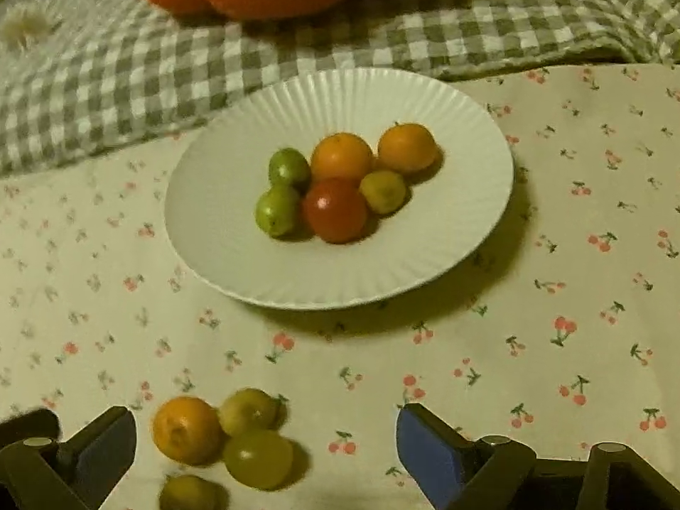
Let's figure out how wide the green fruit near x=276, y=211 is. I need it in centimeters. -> 2.6 cm
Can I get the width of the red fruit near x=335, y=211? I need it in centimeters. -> 3.8 cm
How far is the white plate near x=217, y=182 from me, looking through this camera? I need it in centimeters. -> 34.6 cm
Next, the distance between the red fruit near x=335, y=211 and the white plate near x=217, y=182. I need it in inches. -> 3.5 in
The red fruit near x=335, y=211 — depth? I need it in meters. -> 0.302 m
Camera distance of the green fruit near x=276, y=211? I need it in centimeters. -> 30.7 cm
